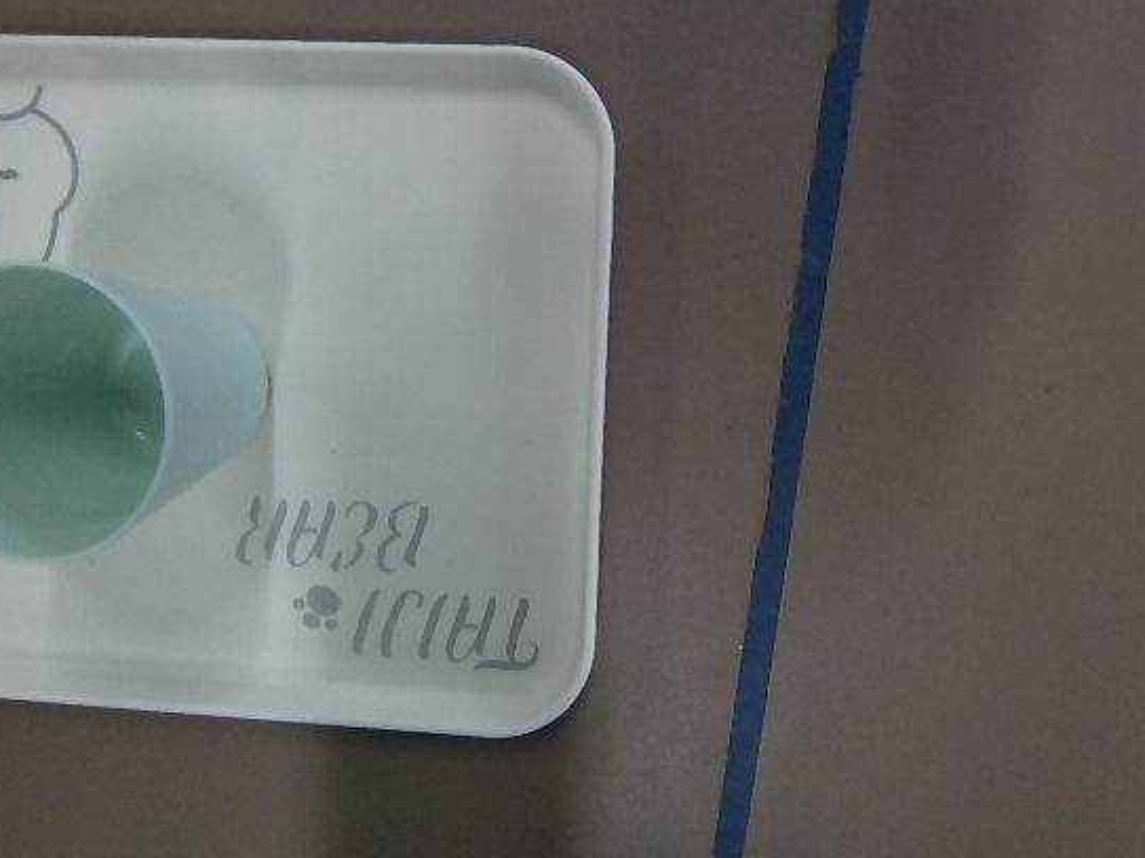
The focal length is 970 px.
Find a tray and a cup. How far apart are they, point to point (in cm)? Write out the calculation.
Tray: at (395, 205), depth ≈ 31.9 cm
Cup: at (91, 395), depth ≈ 31.6 cm
Gap in the image plane ≈ 11.6 cm
Depth gap = 31.9 - 31.6 = 0.3 cm
Total distance = √(gap in the image plane² + depth gap²) = √(11.6² + 0.3²) = 11.6 cm
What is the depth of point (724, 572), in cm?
32.0
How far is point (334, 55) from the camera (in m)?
0.314
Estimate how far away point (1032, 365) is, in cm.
31.0
